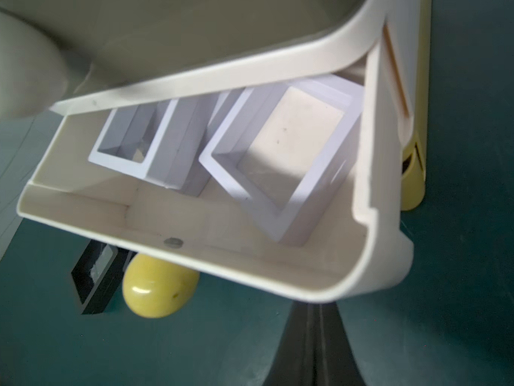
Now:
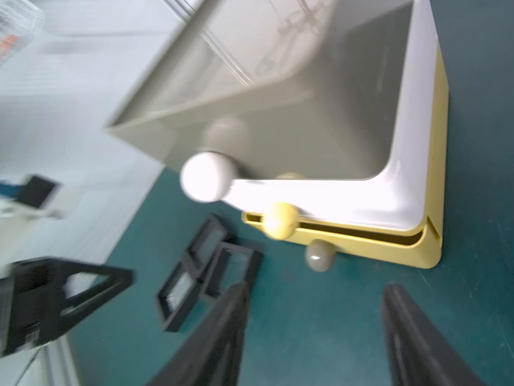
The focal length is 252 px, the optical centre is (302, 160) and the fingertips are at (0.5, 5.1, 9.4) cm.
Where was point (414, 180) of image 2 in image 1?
[402, 78]
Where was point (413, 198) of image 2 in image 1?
[401, 107]
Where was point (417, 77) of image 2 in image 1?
out of view
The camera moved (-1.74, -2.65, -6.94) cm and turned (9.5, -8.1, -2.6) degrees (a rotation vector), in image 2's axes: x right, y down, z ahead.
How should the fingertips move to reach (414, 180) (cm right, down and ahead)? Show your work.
Match in image 1: (402, 78)
Lens distortion: small
With the camera's turn undone = (402, 78) rotated by (-9.5, 8.1, 2.6) degrees = (444, 124)
Disparity in y = 124 - 180 = -56 px
Pixels from centre = 124 - 160 = -36 px
Depth = (focal length × move down - pixels from centre × move ahead) / disparity = (252 × (-2.65) - (-36) × (-6.94)) / (-56) = (-667.8 - 249.84) / (-56) = -917.64 / (-56) = 16.4 cm
Right of the camera = (x - centre x) × depth / focal length = (414 - 302) × 16.4 / 252 = 7.3 cm
Down from the camera = (y - centre y) × depth / focal length = (180 - 160) × 16.4 / 252 = 1.3 cm
From the fingertips = (right, down, depth) - fingertips = (7.3, 1.3, 16.4) - (0.5, 5.1, 9.4) = (6.8, -3.8, 7.0) cm
If I closed now, would that point be between the fingertips? no
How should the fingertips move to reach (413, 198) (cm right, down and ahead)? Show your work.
Match in image 1: (401, 107)
Lens distortion: small, but non-square pixels can throw off triangulation
Estimated depth ≈ 15.3 cm
Right of the camera = (x - centre x) × depth / focal length = (413 - 302) × 15.3 / 252 = 6.7 cm
Down from the camera = (y - centre y) × depth / focal length = (198 - 160) × 15.3 / 252 = 2.3 cm
From the fingertips = (right, down, depth) - fingertips = (6.7, 2.3, 15.3) - (0.5, 5.1, 9.4) = (6.2, -2.8, 5.9) cm
If I closed now, would that point be between the fingertips? no
